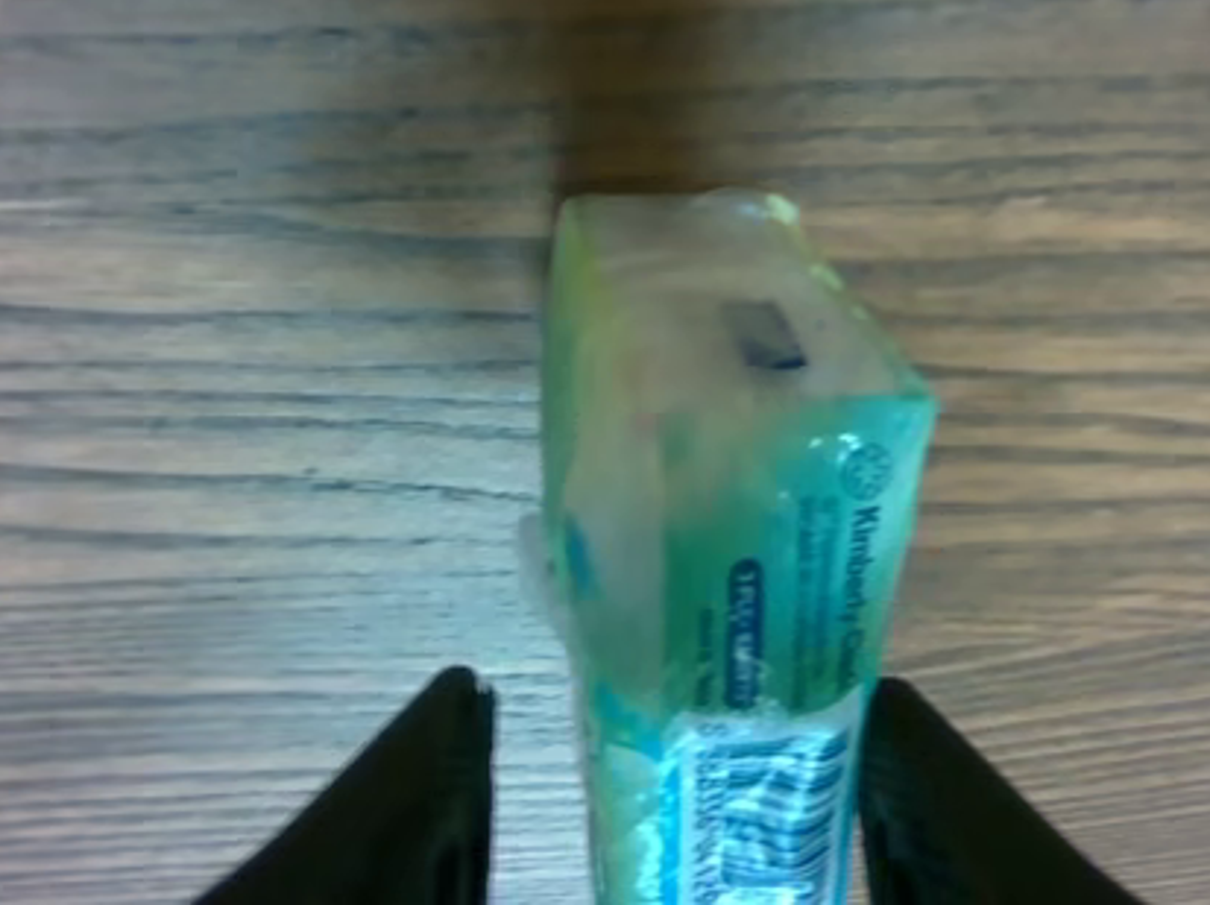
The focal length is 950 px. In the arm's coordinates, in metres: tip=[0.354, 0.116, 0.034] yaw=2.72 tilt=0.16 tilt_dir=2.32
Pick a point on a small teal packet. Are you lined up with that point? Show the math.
Small teal packet: at (722, 683)
Going straight down, the gripper lands at: (695, 721)
Error right in the image: about 0.000 m
Error up in the image: about 0.022 m
Image right, in the arm's axes = (cos(yaw), sin(yaw)) = (cos(2.72), sin(2.72)) = (-0.912, 0.409)
Image up, in the arm's axes = (-sin(yaw), cos(yaw)) = (-0.409, -0.912)
Move = error right * image right + error up * image up = 0.000 * (-0.912, 0.409) + 0.022 * (-0.409, -0.912) = (-0.009, -0.020) m
Goal = tip + move = (0.354, 0.116) + (-0.009, -0.020) = (0.345, 0.096) m
Distance to move = sqrt((-0.009)^2 + (-0.020)^2) = 0.022 m
Lined up (within 0.02 m)? 0.022 >= 0.02, so no
